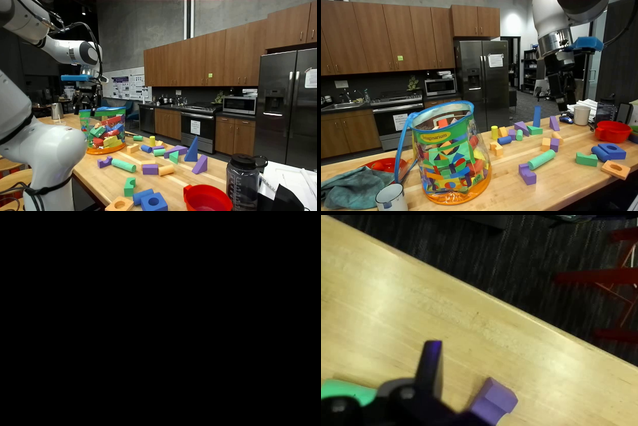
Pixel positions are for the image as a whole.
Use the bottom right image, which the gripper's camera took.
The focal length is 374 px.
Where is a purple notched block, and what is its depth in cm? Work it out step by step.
Pixel: (492, 400)
Opposite edges: (478, 392), (509, 413)
Span in the image = √((509 - 478)² + (413 - 392)²) = 37 px
Real span ≈ 4.4 cm
Depth = focal length · real span / span in the image = 374 · 4.4 / 37 = 44.5 cm
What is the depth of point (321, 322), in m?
0.46
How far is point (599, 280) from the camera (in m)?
1.14
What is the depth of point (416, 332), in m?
0.47
